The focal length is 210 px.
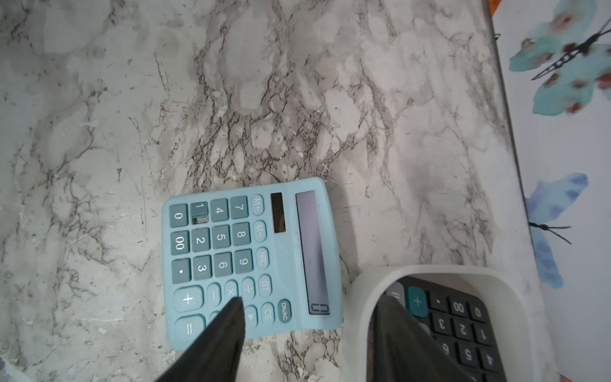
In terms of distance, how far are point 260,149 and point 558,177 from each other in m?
0.378

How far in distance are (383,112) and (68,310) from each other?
1.117 feet

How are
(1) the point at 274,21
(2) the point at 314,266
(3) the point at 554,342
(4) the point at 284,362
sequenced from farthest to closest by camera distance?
1. (3) the point at 554,342
2. (1) the point at 274,21
3. (4) the point at 284,362
4. (2) the point at 314,266

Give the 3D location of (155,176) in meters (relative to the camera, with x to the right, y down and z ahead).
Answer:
(-0.138, -0.011, 0.194)

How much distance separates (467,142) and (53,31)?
45.2cm

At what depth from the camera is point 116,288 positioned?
17.6cm

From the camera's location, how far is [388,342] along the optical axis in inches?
3.37

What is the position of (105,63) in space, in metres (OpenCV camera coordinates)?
(-0.188, -0.109, 0.199)

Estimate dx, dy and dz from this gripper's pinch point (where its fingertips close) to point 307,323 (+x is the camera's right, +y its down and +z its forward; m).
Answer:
(0.000, 0.049, 0.075)

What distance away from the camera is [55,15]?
7.70 inches

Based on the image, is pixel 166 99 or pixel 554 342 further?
pixel 554 342

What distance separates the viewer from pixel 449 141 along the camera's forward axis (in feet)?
0.893

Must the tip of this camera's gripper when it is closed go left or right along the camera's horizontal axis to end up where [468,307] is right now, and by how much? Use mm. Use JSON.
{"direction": "right", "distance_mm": 139}

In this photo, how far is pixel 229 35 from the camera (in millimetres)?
229

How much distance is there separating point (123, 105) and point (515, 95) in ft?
1.634

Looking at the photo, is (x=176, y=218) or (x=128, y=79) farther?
(x=128, y=79)

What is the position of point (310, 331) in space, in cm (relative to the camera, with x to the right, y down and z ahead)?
(0.3, 12.6, 20.4)

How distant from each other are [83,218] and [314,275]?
19.6 centimetres

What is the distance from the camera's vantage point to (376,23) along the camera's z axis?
0.274 metres

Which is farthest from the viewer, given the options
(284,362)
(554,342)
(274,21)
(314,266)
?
(554,342)

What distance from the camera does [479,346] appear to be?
0.173 m

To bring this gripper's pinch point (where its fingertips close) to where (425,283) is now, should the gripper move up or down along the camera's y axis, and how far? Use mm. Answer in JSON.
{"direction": "down", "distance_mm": 23}

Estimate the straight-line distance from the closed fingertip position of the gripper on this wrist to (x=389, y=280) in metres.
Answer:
0.087

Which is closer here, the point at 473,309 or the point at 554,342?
the point at 473,309

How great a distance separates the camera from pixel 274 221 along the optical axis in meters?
0.182

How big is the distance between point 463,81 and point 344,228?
256 mm

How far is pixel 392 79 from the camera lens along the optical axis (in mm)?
267
